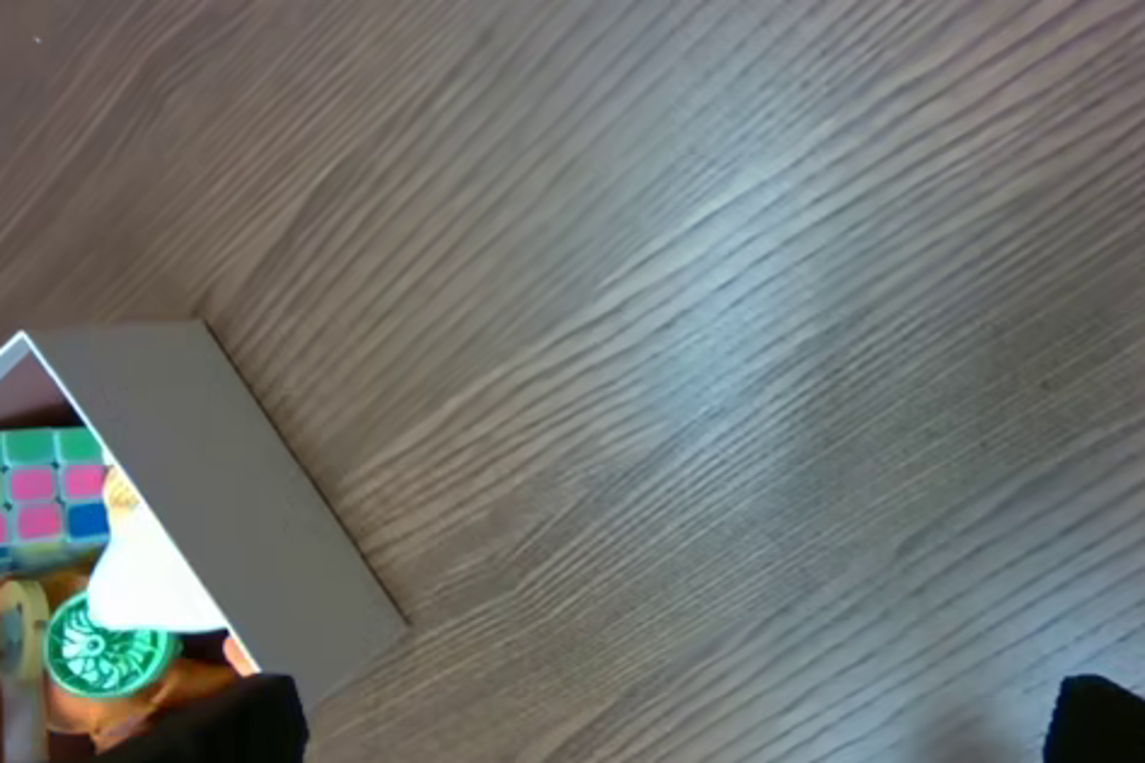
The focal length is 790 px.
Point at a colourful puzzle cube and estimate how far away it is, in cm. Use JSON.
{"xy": [30, 495], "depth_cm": 35.7}
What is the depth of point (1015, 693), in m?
0.34
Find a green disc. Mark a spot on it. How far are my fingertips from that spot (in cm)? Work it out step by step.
Where the fingertips would meet: at (661, 721), depth ≈ 9.5 cm
Green disc: at (102, 652), depth ≈ 36.2 cm
Ahead = object depth - fingertip depth = 36.2 - 9.5 = 26.7 cm
Right of the fingertips ≈ -26.1 cm
Down from the fingertips ≈ 6.8 cm
Straight-line distance = √(ahead² + right² + down²) = √(26.7² + (-26.1)² + 6.8²) = 38.0 cm
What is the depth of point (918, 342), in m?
0.32
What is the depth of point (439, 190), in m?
0.35
